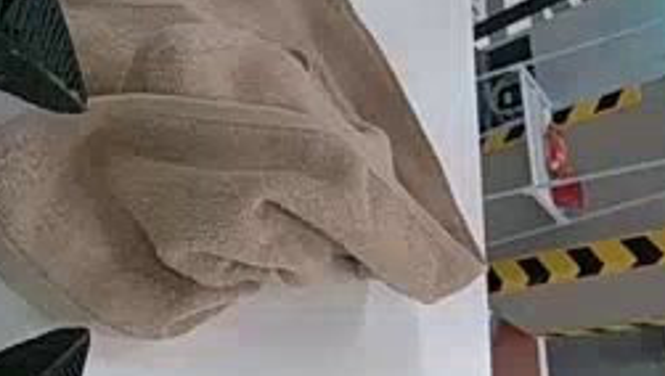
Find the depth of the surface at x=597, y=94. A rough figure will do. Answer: Estimated at 240 cm.
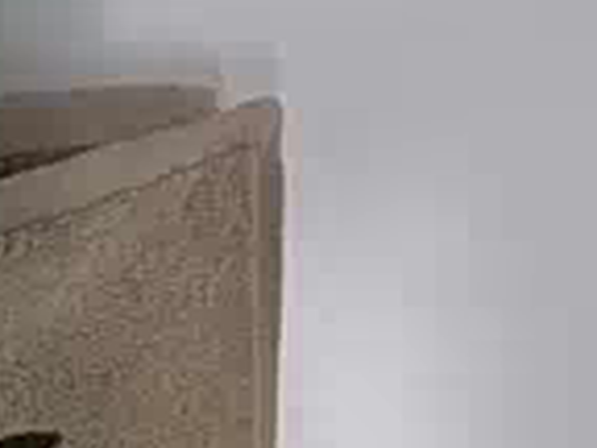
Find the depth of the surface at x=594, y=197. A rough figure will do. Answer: Estimated at 38 cm.
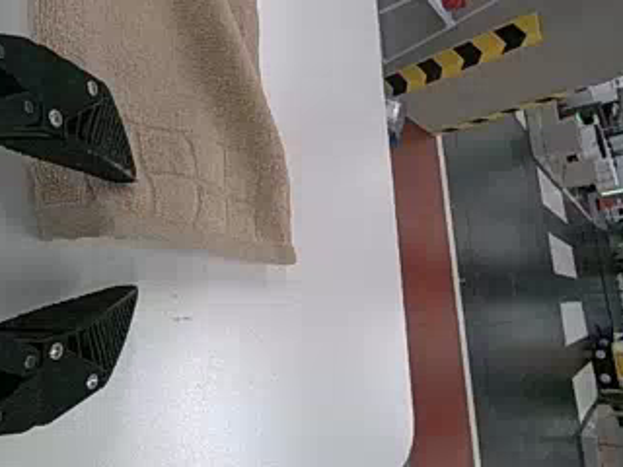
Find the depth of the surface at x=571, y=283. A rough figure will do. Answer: Estimated at 691 cm.
